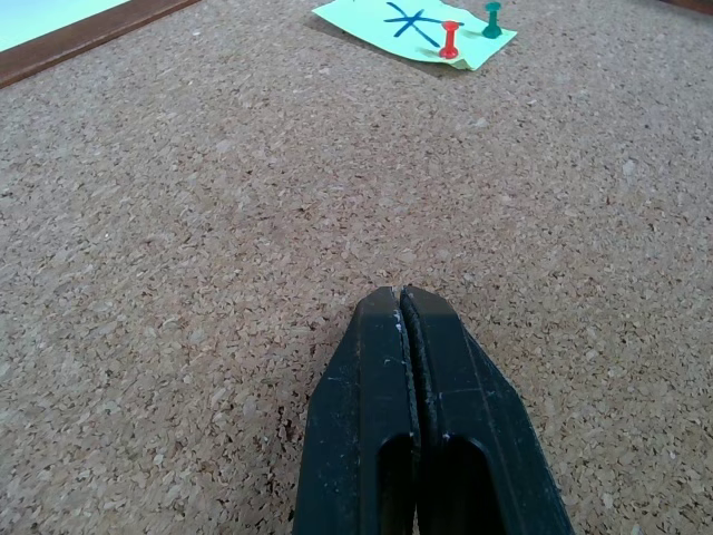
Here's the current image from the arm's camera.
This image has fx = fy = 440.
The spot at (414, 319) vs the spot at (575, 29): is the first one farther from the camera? No.
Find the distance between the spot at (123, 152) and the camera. Around 5.3 inches.
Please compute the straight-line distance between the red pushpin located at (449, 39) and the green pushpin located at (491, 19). Around 1.0 inches.
